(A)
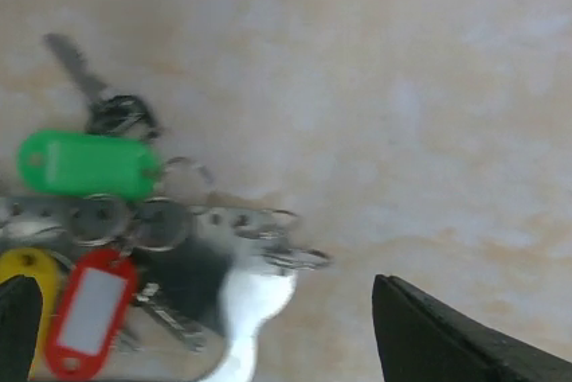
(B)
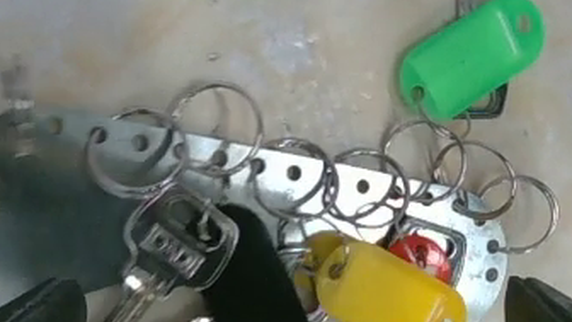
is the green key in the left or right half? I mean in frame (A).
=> left
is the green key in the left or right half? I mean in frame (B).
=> right
